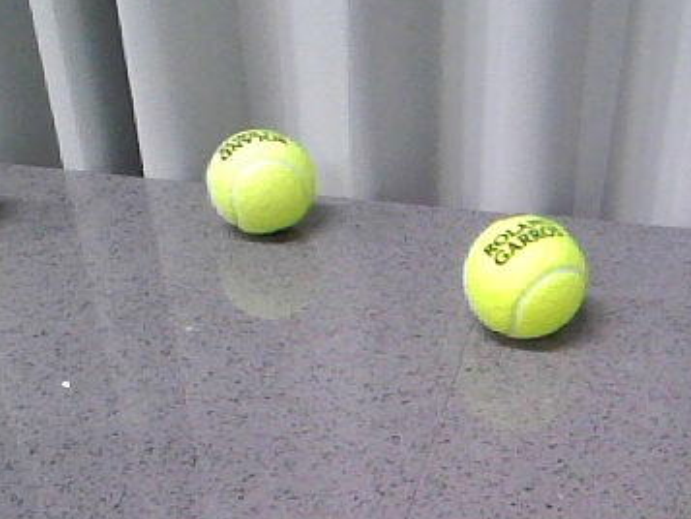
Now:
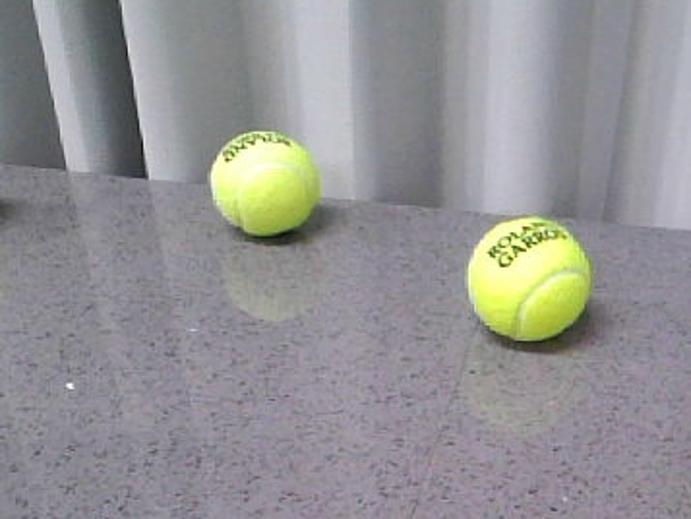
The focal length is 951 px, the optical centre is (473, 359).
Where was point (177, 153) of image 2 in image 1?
[173, 152]
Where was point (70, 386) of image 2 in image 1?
[66, 384]
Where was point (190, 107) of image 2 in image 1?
[186, 106]
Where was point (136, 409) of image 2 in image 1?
[132, 408]
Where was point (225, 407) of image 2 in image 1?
[221, 405]
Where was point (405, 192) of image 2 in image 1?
[402, 190]
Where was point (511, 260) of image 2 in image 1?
[508, 258]
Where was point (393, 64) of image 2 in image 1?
[390, 62]
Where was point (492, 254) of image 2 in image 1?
[488, 252]
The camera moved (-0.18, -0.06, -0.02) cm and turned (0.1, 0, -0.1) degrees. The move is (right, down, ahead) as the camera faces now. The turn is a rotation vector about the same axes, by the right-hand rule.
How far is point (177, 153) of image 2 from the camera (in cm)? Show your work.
Match in image 1: (173, 152)
Lens distortion: small
Corrected for the turn = (173, 152) rotated by (-0.1, 0, 0.1) degrees = (173, 153)
Disparity in x = 173 − 177 = -4 px, too small to triangulate
Depth ≈ 71.4 cm
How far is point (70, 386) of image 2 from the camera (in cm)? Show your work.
Match in image 1: (66, 384)
Lens distortion: small
Corrected for the turn = (66, 384) rotated by (-0.1, 0, 0.1) degrees = (66, 385)
Disparity in x = 66 − 70 = -4 px, too small to triangulate
Depth ≈ 48.4 cm
